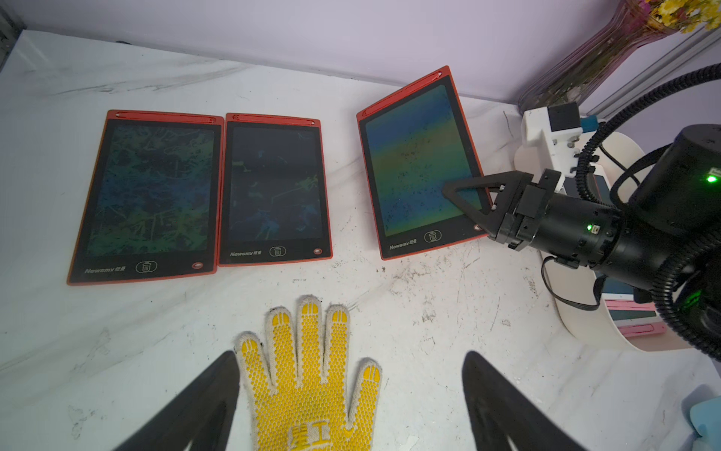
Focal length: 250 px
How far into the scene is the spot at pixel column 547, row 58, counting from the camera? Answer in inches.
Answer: 20.1 inches
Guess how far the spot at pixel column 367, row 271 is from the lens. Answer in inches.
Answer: 14.0 inches
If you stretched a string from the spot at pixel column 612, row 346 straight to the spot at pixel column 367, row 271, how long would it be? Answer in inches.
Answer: 13.9 inches
